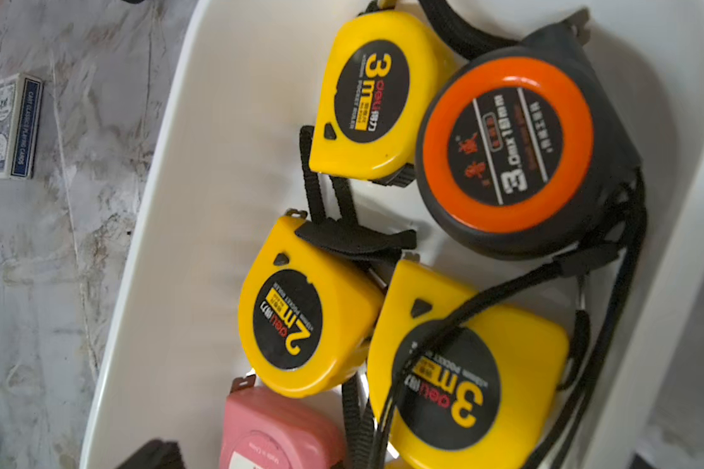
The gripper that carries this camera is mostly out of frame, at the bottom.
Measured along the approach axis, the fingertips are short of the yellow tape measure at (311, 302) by six centimetres.
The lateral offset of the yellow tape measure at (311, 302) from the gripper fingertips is three centimetres to the left.
